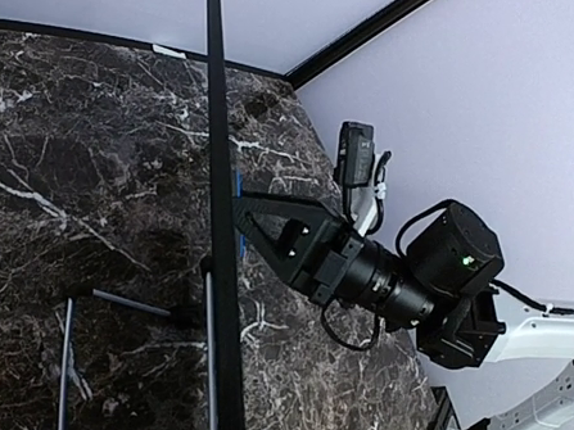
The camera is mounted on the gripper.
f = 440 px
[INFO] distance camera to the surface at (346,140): 35.4 centimeters
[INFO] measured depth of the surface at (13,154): 31.5 centimeters
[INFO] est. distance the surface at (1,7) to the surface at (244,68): 44.1 centimeters
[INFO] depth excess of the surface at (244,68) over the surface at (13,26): 37.4 centimeters
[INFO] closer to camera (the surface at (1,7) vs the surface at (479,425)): the surface at (1,7)
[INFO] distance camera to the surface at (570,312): 40.6 centimeters
